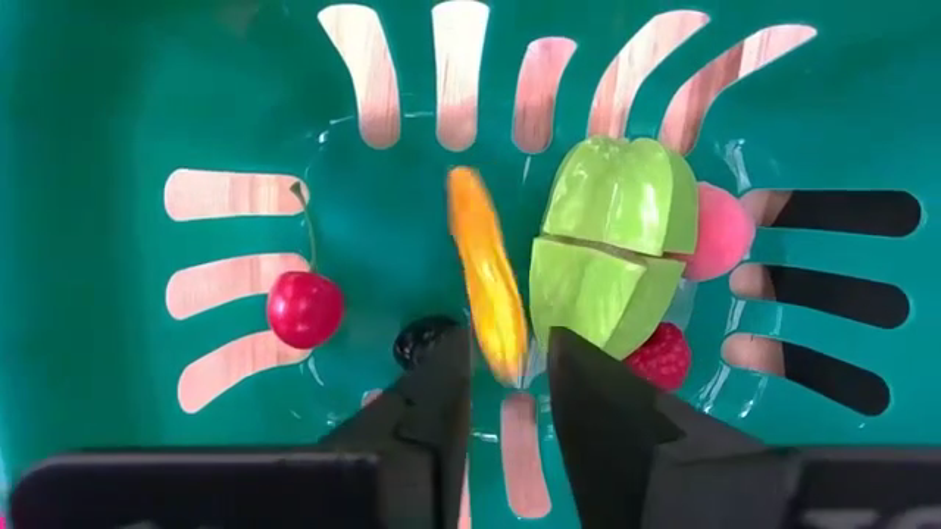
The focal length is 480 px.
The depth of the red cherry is 15 centimeters.
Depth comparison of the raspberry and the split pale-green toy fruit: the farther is the raspberry.
